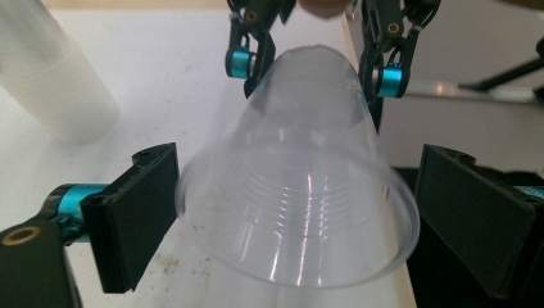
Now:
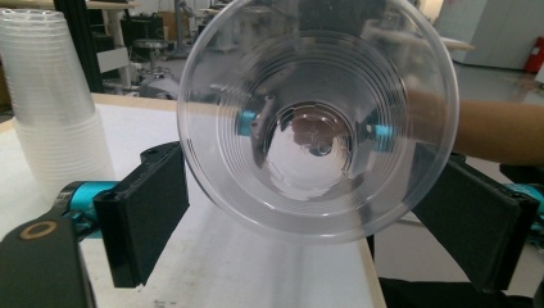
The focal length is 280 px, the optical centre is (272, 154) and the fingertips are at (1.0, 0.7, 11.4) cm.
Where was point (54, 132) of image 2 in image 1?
[35, 76]
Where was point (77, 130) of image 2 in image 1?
[59, 69]
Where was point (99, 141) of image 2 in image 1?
[87, 75]
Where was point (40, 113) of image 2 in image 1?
[10, 58]
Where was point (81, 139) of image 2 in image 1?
[67, 77]
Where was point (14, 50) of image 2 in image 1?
out of view
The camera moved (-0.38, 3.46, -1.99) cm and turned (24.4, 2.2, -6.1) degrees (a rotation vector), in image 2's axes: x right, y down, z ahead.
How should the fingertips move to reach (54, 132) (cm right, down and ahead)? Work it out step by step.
Same point in image 1: (35, 76)
Lens distortion: small
Without the rotation = (35, 76) rotated by (-24.4, -2.2, 6.1) degrees = (30, 172)
Parallax in y = 172 − 132 = 40 px
Pixels from centre = 172 − 154 = 18 px
Depth = (focal length × move down − pixels from centre × move ahead) ÷ parallax = (280 × 3.46 − 18 × (-1.99)) ÷ 40 = (968.8 − (-35.82)) ÷ 40 = 1004.62 ÷ 40 = 25.1 cm
Right of the camera ≈ -19.8 cm
Down from the camera ≈ -1.9 cm
Offset = (right, down, depth) − fingertips = (-19.8, -1.9, 25.1) − (1.0, 0.7, 11.4) = (-20.8, -2.6, 13.7) cm
Is that point where the fingertips would close? no
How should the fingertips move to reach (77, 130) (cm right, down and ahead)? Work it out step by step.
Same point in image 1: (59, 69)
Lens distortion: small
Without the rotation = (59, 69) rotated by (-24.4, -2.2, 6.1) degrees = (57, 168)
Parallax in y = 168 − 130 = 38 px
Pixels from centre = 168 − 154 = 14 px
Depth = (focal length × move down − pixels from centre × move ahead) ÷ parallax = (280 × 3.46 − 14 × (-1.99)) ÷ 38 = (968.8 − (-27.86)) ÷ 38 = 996.66 ÷ 38 = 26.2 cm
Right of the camera ≈ -18.5 cm
Down from the camera ≈ -2.3 cm
Offset = (right, down, depth) − fingertips = (-18.5, -2.3, 26.2) − (1.0, 0.7, 11.4) = (-19.5, -3.0, 14.8) cm
Is that point where the fingertips would close? no
